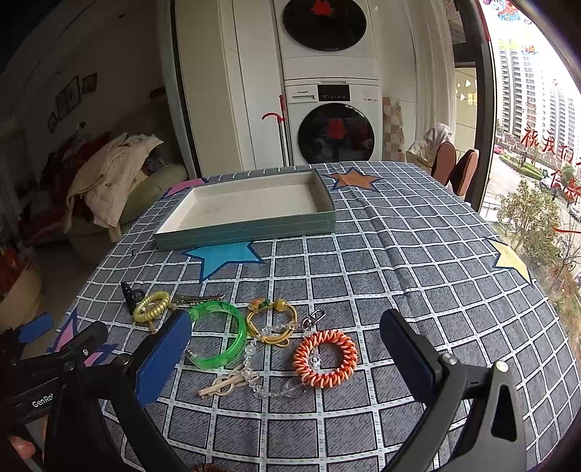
real distance pixel [434, 295] to pixel [394, 238]: 11cm.
pixel [394, 238] depth from viewpoint: 29cm.
pixel [263, 128] depth value: 131cm.
distance pixel [233, 159] to pixel [312, 423]: 124cm.
pixel [233, 159] camera distance: 115cm.
camera-to-pixel [434, 295] distance: 21cm.
pixel [312, 423] camera depth: 13cm.
closer one (pixel [338, 158], pixel [238, 381]): Pixel [238, 381].
